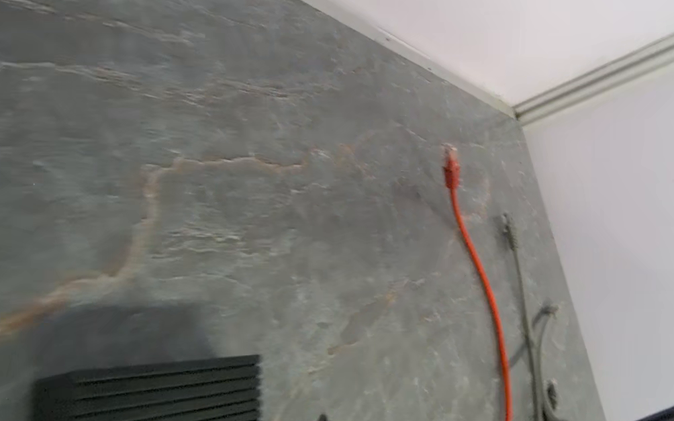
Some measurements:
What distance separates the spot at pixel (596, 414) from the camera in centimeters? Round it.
59 centimeters
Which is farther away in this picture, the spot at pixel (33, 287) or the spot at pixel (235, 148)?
the spot at pixel (235, 148)
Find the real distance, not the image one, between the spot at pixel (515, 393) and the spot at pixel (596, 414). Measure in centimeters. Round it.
28 centimeters
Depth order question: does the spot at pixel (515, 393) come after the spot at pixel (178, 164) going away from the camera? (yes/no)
yes
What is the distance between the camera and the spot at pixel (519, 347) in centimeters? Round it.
45 centimeters
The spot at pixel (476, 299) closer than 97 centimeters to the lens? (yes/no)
yes
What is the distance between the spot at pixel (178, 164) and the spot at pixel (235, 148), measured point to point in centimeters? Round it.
3 centimeters
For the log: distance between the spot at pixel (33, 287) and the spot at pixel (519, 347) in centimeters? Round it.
41 centimeters
